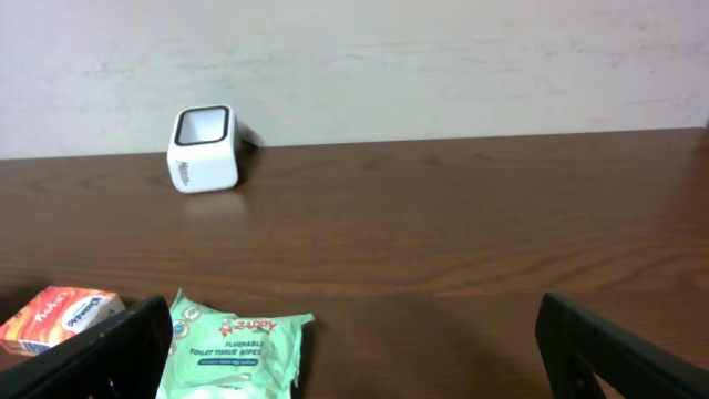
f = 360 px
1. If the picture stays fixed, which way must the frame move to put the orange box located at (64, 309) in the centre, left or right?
left
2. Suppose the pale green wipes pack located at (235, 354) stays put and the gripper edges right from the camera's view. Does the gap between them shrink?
no
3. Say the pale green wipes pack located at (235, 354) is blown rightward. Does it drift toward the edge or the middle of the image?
the middle
